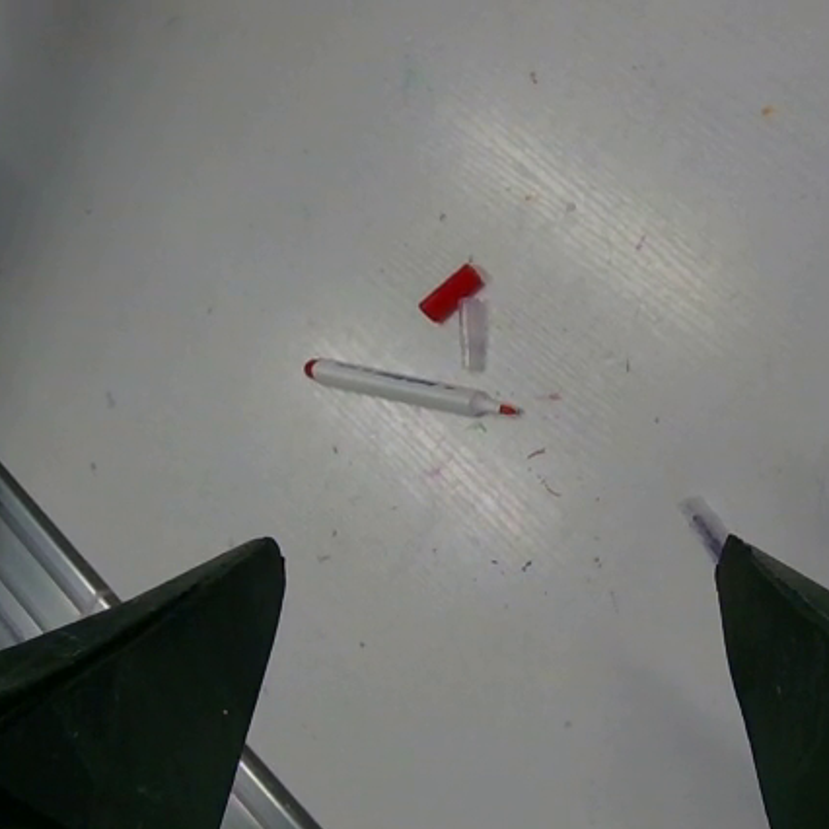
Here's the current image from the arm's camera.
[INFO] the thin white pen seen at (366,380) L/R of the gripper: Left
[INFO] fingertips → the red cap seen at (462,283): 23 centimeters
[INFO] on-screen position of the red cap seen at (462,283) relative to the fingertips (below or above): Above
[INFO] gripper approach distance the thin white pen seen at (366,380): 19 centimeters
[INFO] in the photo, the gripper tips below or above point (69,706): Above
